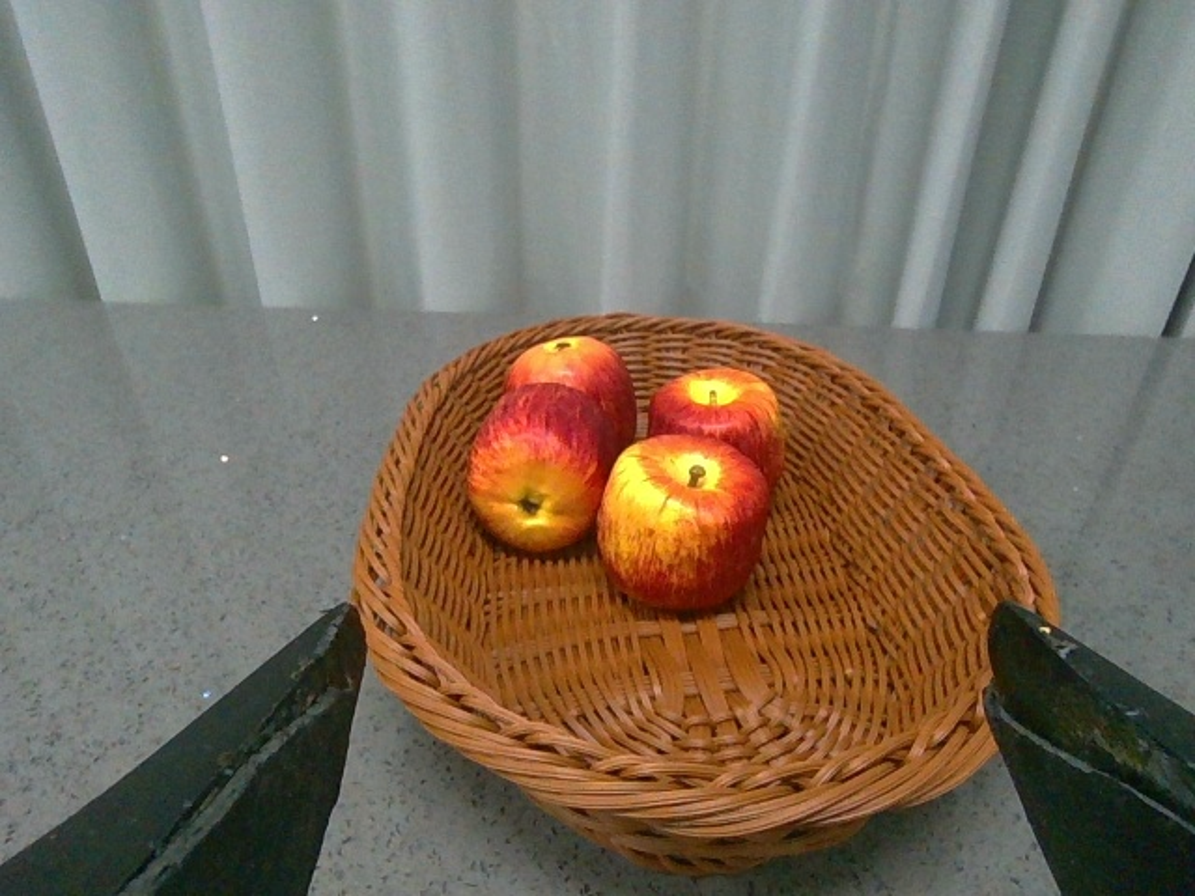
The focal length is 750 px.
Question: Test: the apples at pixel column 686, row 521 width greater than 2 in?
Answer: yes

Question: Determine the distance from the apple basket at pixel column 841, row 693 to the apples at pixel column 686, row 521. Roughly is fine.
Answer: about 3 in

Question: Work out how far the apples at pixel column 686, row 521 is from the camera's viewpoint. Roughly is fine.
Answer: about 11 in

